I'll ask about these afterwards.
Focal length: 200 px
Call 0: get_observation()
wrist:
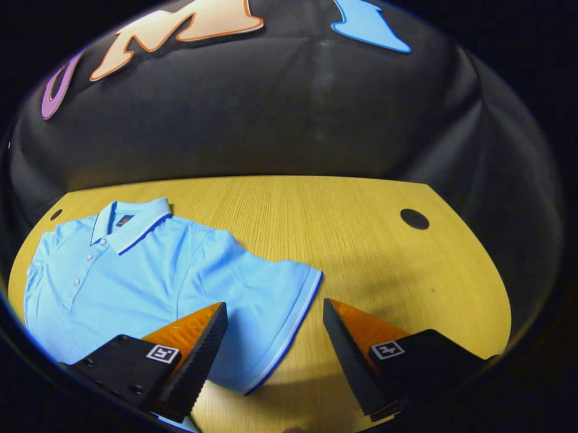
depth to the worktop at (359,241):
21.7cm
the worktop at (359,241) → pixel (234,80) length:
32.1cm
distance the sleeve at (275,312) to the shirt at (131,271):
16.5cm
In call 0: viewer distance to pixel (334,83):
23.2cm
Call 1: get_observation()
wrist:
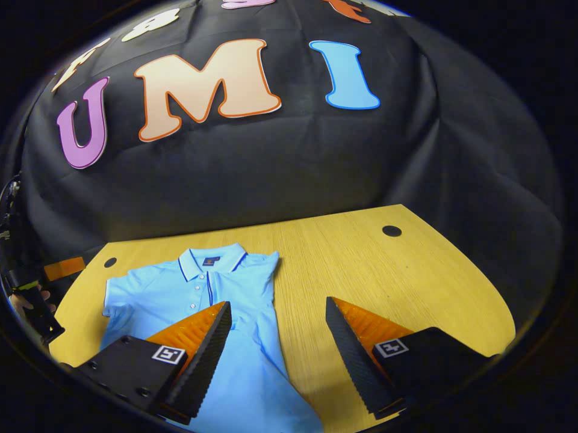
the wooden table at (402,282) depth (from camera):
29.8cm
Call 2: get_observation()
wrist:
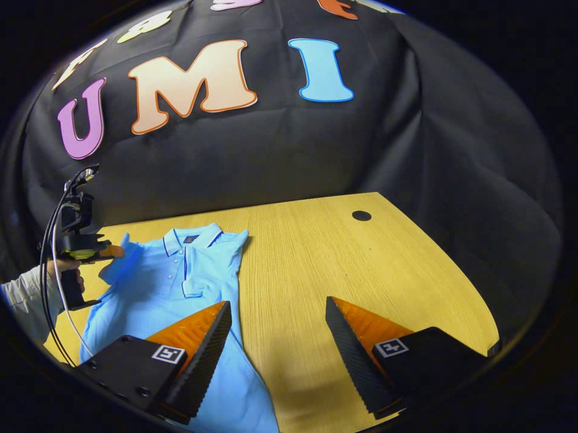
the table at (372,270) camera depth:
33.0cm
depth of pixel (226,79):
35.0cm
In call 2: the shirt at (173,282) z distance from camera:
31.5cm
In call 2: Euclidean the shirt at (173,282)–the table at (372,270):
39.6cm
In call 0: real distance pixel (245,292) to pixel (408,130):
41.7cm
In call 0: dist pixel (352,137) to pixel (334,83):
11.6cm
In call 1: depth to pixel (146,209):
44.7cm
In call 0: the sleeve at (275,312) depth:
13.8cm
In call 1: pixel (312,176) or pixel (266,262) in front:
Pixel (266,262)
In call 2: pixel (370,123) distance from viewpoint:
49.4cm
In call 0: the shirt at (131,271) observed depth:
15.0cm
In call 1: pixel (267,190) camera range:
48.8cm
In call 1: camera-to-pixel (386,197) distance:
57.7cm
